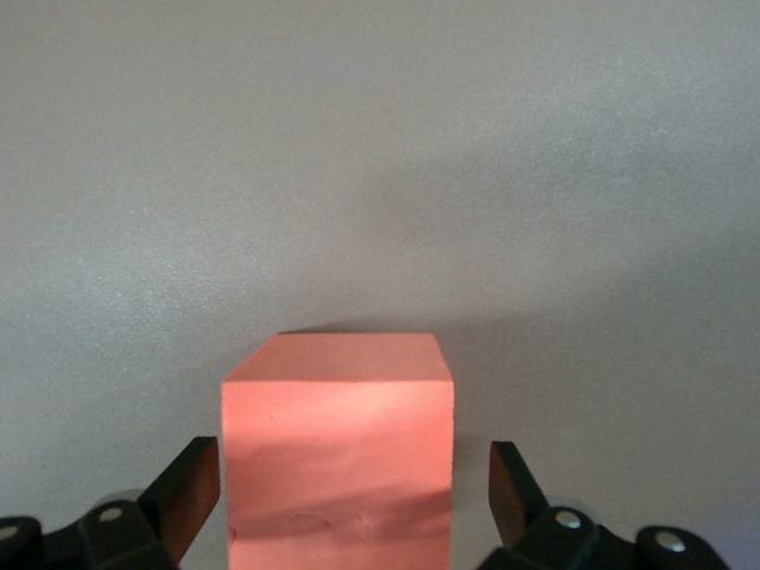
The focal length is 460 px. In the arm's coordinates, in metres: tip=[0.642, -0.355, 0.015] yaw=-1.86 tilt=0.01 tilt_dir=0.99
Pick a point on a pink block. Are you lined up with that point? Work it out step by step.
Pink block: pixel (339, 420)
Going straight down, the gripper lands at: (354, 464)
Error right in the picture ≈ 0.000 m
Error up in the picture ≈ 0.031 m
Picture right, in the arm's axes = (cos(yaw), sin(yaw)) = (cos(-1.86), sin(-1.86)) = (-0.285, -0.958)
Picture up, in the arm's axes = (-sin(yaw), cos(yaw)) = (0.958, -0.285)
Move = error right × picture right + error up × picture up = 0.000 × (-0.285, -0.958) + 0.031 × (0.958, -0.285) = (0.030, -0.009) m
Target = tip + move = (0.642, -0.355) + (0.030, -0.009) = (0.672, -0.364) m
Distance to move = √(0.030² + (-0.009)²) = 0.031 m
Lined up (within 0.02 m)? 0.031 ≥ 0.02, so no
